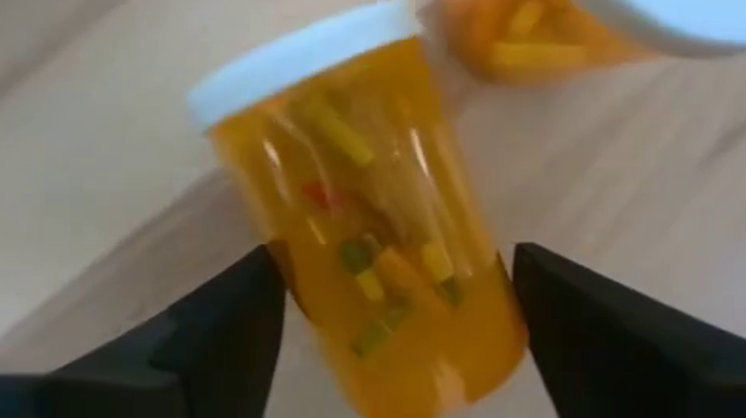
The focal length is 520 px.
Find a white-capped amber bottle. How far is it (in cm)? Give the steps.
Location: (317, 112)
Edge pixels: (290, 36), (450, 409)
Apparent size = √((450 − 290)² + (409 − 36)²) = 406 px
Actual size ≈ 6.9 cm
Depth = focal length × actual size / apparent size = 520 × 6.9 / 406 = 8.8 cm
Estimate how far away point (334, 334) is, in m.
0.09
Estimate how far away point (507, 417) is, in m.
0.13
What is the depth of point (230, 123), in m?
0.09
